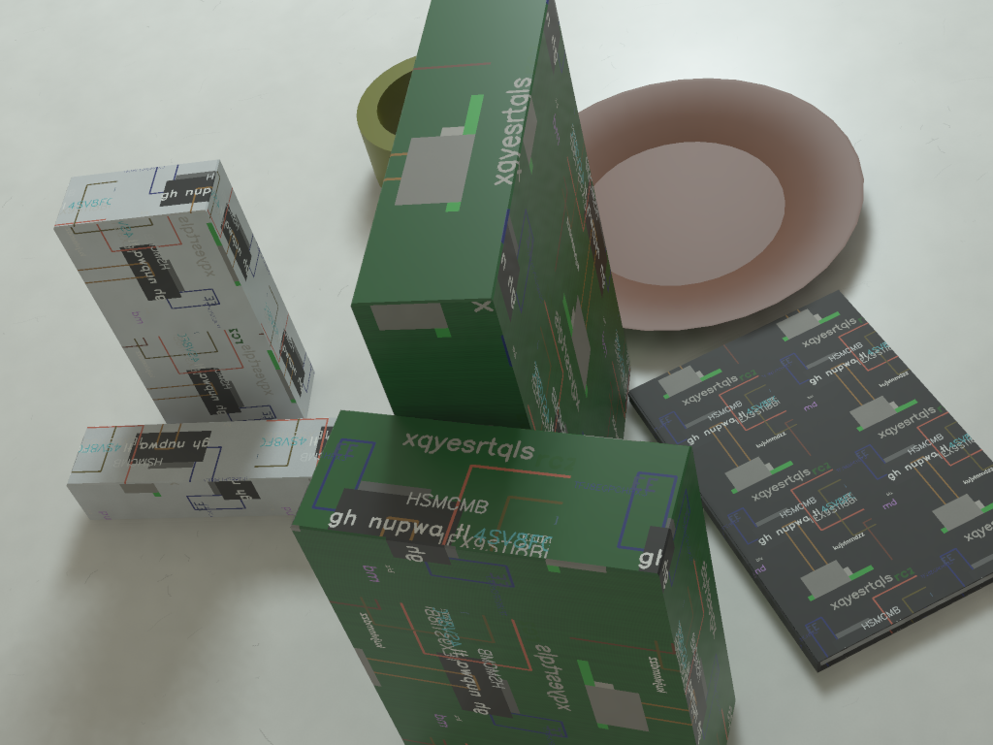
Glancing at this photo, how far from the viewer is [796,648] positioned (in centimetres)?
74.8

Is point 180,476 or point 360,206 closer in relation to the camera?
point 180,476

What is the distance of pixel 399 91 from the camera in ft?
3.387

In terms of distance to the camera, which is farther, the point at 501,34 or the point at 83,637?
the point at 83,637

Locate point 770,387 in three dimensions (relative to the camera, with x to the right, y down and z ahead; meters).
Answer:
(0.151, 0.008, 0.843)

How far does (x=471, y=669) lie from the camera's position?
0.653 m

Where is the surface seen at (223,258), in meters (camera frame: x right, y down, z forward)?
(-0.143, -0.060, 0.803)

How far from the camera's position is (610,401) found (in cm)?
81.3

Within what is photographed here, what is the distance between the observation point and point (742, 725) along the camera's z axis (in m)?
0.728

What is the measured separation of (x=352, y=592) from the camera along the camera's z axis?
62.8 centimetres

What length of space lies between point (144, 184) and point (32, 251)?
0.967 feet

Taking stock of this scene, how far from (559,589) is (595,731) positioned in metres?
0.117

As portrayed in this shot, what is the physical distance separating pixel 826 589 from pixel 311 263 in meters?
0.412

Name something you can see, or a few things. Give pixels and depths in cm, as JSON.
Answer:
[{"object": "box", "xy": [521, 582], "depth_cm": 58.3}]

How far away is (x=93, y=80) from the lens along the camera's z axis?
1.180 m

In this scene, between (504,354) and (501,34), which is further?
(501,34)

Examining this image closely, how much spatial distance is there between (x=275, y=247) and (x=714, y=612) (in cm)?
46.5

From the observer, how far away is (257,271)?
846 millimetres
